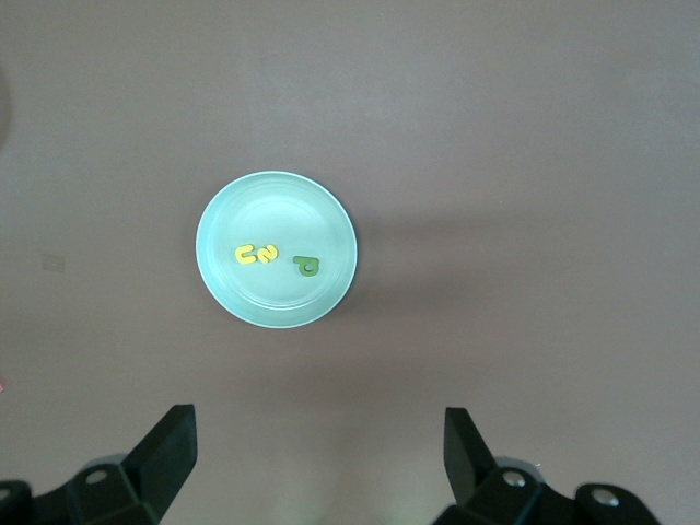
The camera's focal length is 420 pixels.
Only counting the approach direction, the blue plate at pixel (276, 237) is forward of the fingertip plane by 38 cm.
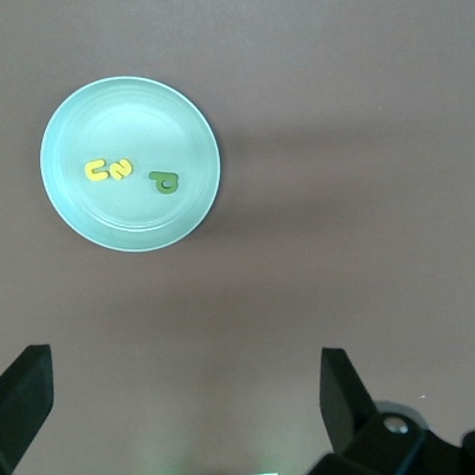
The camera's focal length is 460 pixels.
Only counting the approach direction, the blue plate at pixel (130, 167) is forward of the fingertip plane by 37 cm.
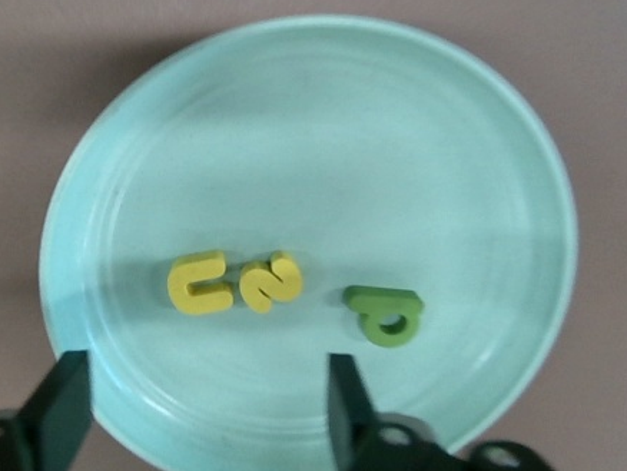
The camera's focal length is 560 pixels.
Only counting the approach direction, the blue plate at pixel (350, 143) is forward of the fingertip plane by 6 cm.
